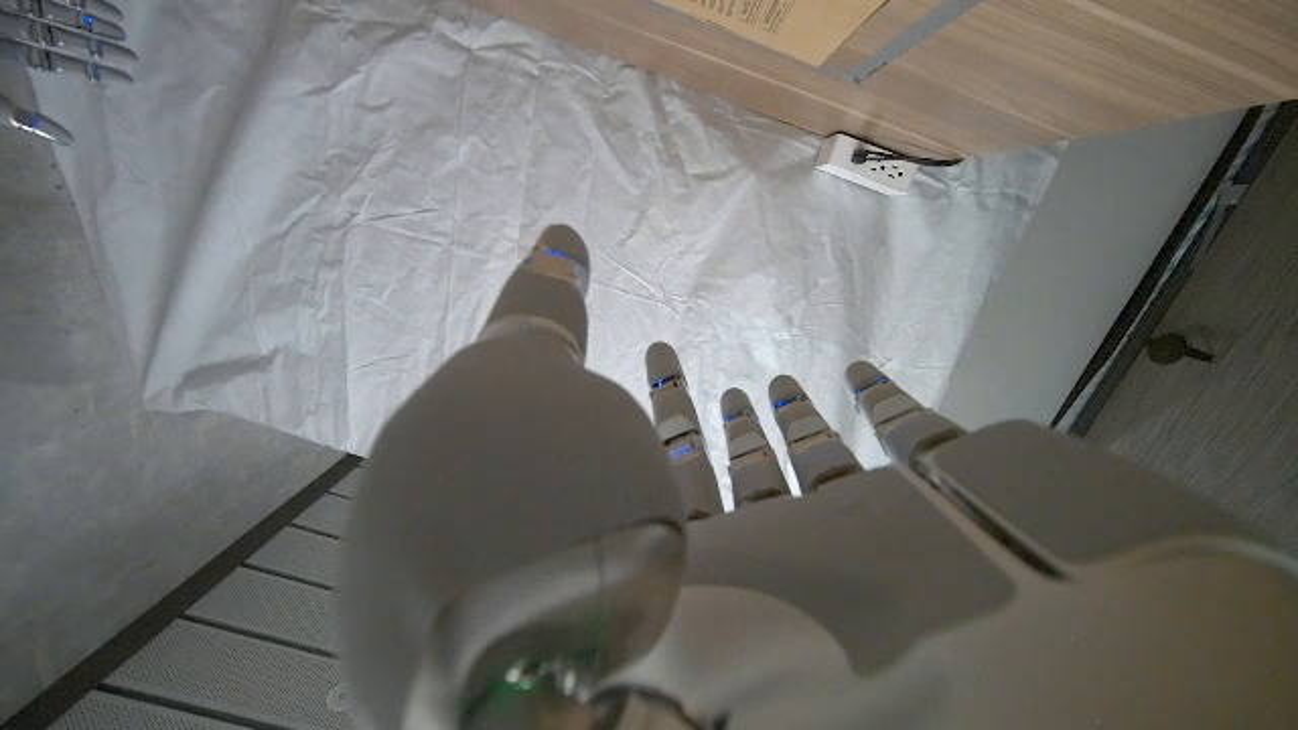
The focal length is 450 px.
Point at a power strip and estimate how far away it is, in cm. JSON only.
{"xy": [885, 175], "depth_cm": 71.0}
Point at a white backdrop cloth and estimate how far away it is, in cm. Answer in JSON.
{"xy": [339, 153], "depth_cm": 79.7}
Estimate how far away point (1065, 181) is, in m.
1.251
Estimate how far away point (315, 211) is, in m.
0.833
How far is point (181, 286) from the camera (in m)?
0.892
